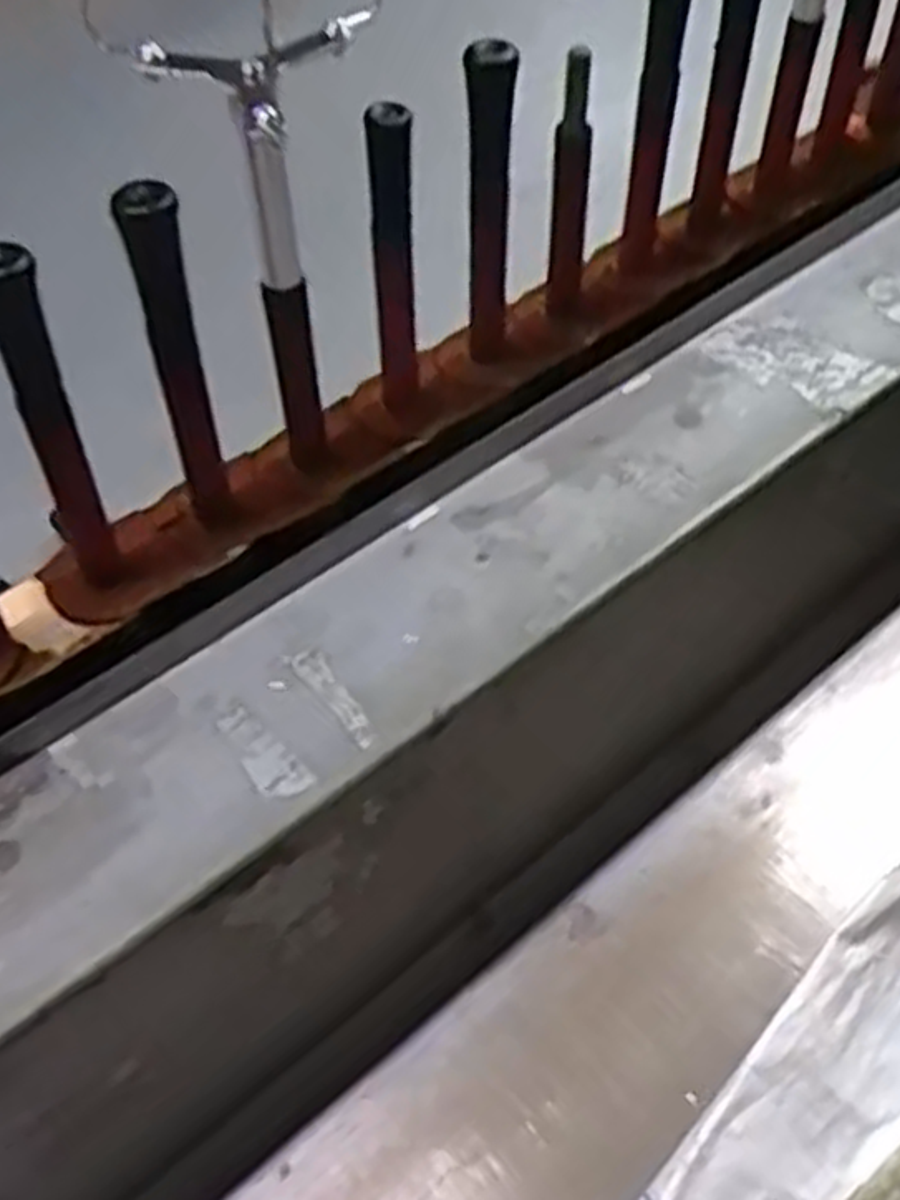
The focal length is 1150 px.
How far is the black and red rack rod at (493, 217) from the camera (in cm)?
48.5
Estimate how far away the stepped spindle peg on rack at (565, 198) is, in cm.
51.0
